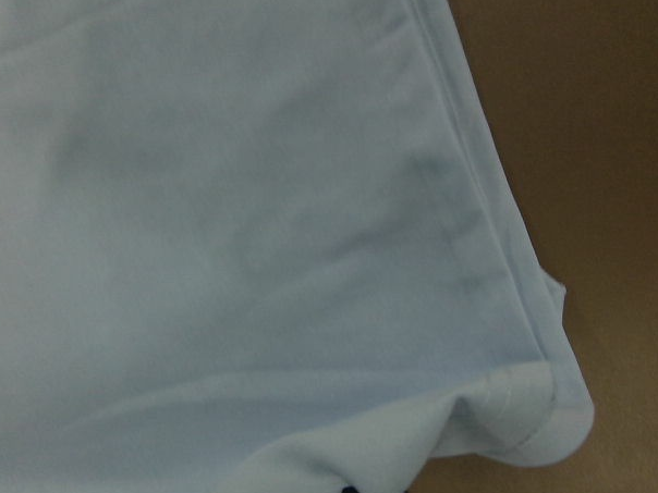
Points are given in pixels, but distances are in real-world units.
- What's the spatial distance between the point at (x=643, y=201) and the point at (x=584, y=331)? No need to be exact. Answer in a sentence.
- They're about 6 centimeters apart.
- Can you see whether the point at (x=143, y=265) or the point at (x=569, y=58) is farther from the camera? Tell me briefly.
- the point at (x=143, y=265)
- I'm checking: the point at (x=643, y=201) further than 10 centimeters from the camera?
- yes
- I want to know how far the point at (x=294, y=225) is from the camera. No need to be exact. Tell me briefly.
- Approximately 21 centimeters.
- Range to the point at (x=584, y=331)? No need to be exact. Tell me briefly.
- About 21 centimeters from the camera.
- Estimate how far from the lens the point at (x=654, y=202) is. No need to be exact. Answer in a sentence.
- The camera is 20 centimeters from the point at (x=654, y=202).
- How far from the camera would you say the point at (x=570, y=309) is? No need to be exact. Tell me briefly.
- Around 21 centimeters.
